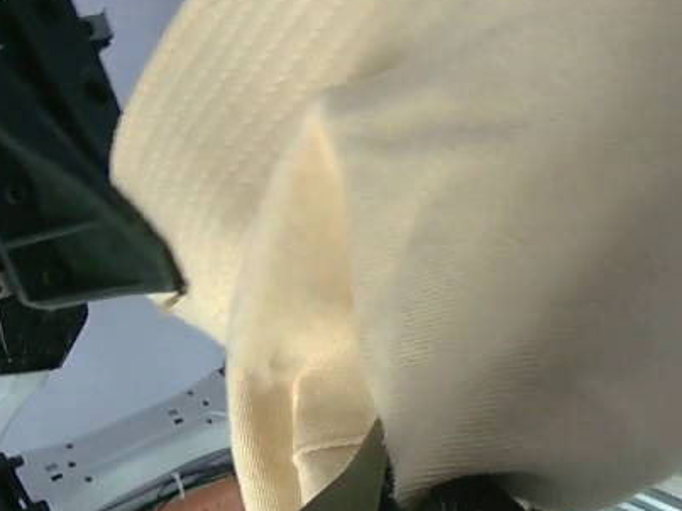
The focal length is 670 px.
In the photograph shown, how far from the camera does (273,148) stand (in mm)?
159

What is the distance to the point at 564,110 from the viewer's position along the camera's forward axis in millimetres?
100

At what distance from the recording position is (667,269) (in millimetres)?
94

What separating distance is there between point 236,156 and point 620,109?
0.315 feet

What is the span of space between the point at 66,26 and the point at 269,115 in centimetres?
12.3

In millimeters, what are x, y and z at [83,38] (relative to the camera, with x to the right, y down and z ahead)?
(-87, -73, 245)

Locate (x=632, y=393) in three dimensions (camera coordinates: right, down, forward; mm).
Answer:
(43, 20, 93)

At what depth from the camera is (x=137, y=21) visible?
2.767ft

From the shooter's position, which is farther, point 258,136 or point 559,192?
point 258,136

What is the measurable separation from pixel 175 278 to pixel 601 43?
13.4 centimetres

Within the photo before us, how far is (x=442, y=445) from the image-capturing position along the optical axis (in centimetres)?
8.9

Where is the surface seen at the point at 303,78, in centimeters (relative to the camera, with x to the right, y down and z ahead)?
(-0.8, -3.8, 15.0)

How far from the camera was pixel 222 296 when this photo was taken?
191 mm

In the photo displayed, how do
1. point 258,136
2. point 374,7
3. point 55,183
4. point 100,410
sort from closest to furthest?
point 374,7
point 258,136
point 55,183
point 100,410

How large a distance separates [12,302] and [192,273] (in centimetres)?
18.8

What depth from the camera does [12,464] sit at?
0.513 meters

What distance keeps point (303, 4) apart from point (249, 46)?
16 millimetres

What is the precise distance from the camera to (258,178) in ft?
0.545

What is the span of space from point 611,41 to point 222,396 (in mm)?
567

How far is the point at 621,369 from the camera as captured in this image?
9.2 centimetres

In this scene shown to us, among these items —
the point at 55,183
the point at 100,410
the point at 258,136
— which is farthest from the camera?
the point at 100,410

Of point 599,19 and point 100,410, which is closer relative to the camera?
point 599,19

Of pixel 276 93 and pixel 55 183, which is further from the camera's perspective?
pixel 55 183
